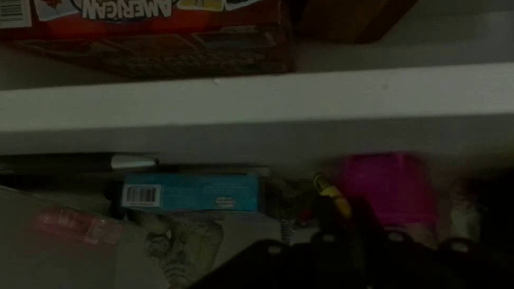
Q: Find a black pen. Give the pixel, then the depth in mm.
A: (48, 163), 222 mm
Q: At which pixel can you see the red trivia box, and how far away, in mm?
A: (143, 19), 341 mm
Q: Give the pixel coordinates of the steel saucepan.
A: No steel saucepan in view.
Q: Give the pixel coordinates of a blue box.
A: (191, 191)
